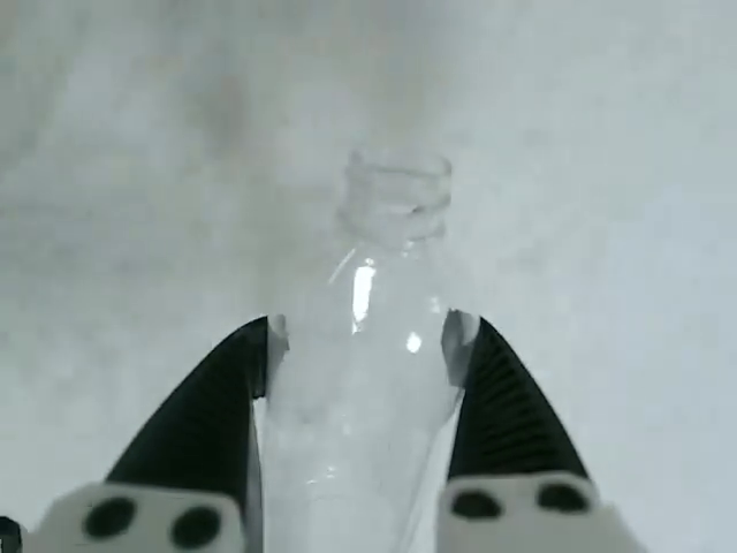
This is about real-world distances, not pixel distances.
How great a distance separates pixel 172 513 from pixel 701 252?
179 millimetres

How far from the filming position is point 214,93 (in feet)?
0.483

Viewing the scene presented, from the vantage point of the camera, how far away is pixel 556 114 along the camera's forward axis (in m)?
0.157

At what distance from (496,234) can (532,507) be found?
107 millimetres

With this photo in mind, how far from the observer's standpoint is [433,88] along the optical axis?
15.2cm

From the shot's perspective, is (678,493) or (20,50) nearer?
(20,50)

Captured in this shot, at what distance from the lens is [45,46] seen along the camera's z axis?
13.9 centimetres

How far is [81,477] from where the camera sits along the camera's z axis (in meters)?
0.205

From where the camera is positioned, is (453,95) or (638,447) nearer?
(453,95)

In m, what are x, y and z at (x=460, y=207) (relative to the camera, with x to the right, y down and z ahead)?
(0.031, -0.020, 0.166)

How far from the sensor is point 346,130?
154 millimetres

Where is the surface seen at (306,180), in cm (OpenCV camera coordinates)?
(-1.7, -2.7, 15.9)

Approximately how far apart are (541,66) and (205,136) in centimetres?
9.9

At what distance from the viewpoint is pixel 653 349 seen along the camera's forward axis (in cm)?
18.9

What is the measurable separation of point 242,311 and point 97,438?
0.080m

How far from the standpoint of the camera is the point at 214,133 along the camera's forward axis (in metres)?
0.152
